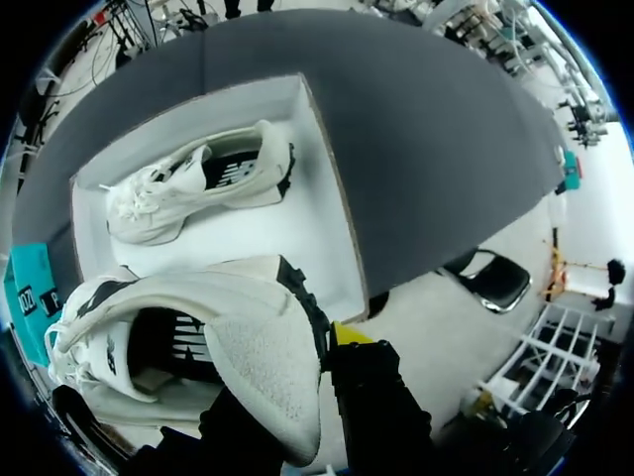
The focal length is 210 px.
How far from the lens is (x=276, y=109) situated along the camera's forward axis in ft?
0.823

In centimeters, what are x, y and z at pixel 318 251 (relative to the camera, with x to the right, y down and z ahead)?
(0.2, 1.2, 30.1)

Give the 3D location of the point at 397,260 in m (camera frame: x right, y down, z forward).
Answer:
(0.137, 0.029, 0.336)

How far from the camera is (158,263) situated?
0.255 meters

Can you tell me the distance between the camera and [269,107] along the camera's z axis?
240 millimetres

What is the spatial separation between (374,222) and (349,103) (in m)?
0.216

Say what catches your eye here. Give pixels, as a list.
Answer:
- shoe [199,337]

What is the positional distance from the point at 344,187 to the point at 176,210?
234 mm

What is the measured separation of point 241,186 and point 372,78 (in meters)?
0.349

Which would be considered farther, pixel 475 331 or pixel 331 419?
pixel 475 331

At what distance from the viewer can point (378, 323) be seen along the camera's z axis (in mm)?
1254

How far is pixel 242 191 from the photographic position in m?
0.208

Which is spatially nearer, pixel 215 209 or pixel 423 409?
pixel 215 209

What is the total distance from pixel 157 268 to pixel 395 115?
1.618 ft

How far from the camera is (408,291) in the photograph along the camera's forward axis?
1.284 meters

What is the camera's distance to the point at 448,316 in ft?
4.575

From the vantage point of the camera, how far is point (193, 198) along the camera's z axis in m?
0.181
